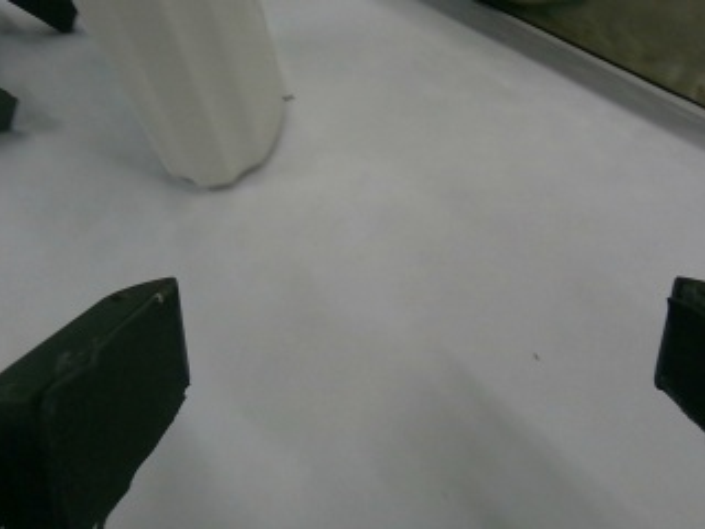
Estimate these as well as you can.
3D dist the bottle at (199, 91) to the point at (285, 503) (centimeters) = 13.1
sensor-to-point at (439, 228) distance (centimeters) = 17.6
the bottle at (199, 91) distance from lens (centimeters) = 16.2
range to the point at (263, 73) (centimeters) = 18.7
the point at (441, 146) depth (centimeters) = 19.9
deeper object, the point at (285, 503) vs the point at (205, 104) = point at (205, 104)
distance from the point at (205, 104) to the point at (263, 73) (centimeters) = 3.2
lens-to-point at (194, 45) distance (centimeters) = 15.2
